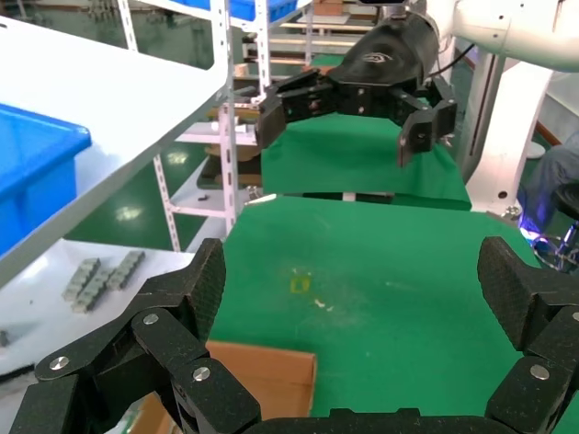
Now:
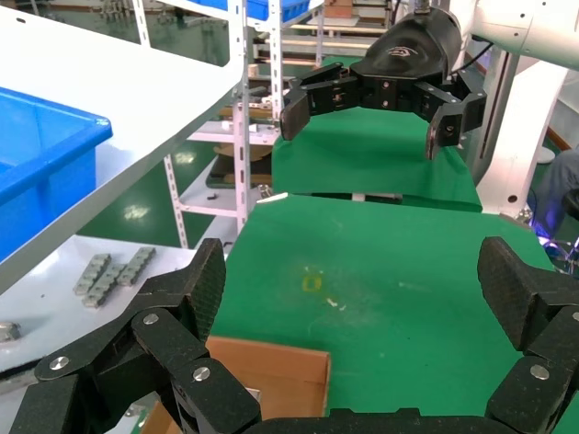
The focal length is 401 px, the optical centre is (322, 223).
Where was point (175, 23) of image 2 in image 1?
[164, 22]
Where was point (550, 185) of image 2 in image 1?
[540, 180]
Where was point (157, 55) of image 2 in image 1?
[141, 60]
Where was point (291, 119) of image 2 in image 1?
[266, 126]
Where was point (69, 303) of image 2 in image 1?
[58, 309]
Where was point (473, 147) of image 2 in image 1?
[463, 144]
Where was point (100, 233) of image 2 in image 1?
[89, 236]
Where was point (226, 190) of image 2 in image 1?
[217, 191]
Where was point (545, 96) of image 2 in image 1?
[532, 93]
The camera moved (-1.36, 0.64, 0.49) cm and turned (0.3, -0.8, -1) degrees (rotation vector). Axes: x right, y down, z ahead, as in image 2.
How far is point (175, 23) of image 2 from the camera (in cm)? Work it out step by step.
Same point in image 1: (164, 22)
Lens distortion: small
Corrected for the turn = (164, 22) rotated by (-0.3, 0.8, 1) degrees = (174, 23)
Shift in x = 174 - 175 = -1 px, too small to triangulate
Depth: about 560.3 cm
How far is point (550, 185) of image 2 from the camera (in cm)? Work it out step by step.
Same point in image 1: (540, 180)
Lens distortion: small
Corrected for the turn = (540, 180) rotated by (-0.3, 0.8, 1) degrees = (548, 186)
Shift in x = 548 - 550 = -2 px, too small to triangulate
Depth: about 201.1 cm
